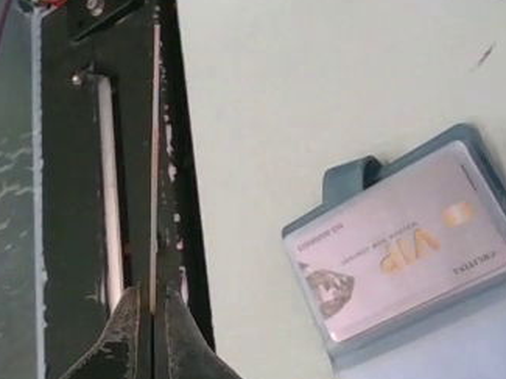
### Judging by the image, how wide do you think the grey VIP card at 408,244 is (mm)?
57 millimeters

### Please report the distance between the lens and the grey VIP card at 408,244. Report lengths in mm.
296 millimeters

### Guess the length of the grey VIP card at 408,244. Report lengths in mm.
89 millimeters

